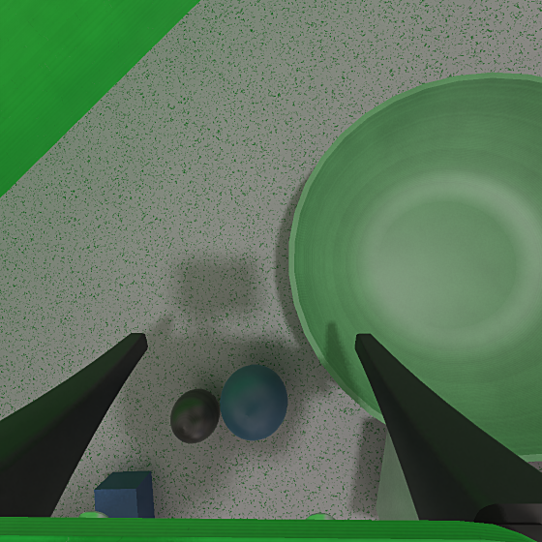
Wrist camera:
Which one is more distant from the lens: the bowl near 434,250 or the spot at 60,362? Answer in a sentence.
Seen from the camera, of the bowl near 434,250 and the spot at 60,362 the further one is the spot at 60,362.
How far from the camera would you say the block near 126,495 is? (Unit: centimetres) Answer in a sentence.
The block near 126,495 has a depth from the camera of 16.0 centimetres.
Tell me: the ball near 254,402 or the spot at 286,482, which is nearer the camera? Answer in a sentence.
Looking at the ball near 254,402 and the spot at 286,482, what sits nearer the lens is the ball near 254,402.
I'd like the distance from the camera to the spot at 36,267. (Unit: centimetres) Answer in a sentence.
The estimated depth of the spot at 36,267 from the camera is 19.9 centimetres.
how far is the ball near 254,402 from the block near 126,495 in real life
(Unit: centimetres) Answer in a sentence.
The actual distance between the block near 126,495 and the ball near 254,402 is close to 11.5 centimetres.
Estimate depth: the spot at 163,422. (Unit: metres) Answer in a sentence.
Measured from the camera, the spot at 163,422 is 0.176 metres away.
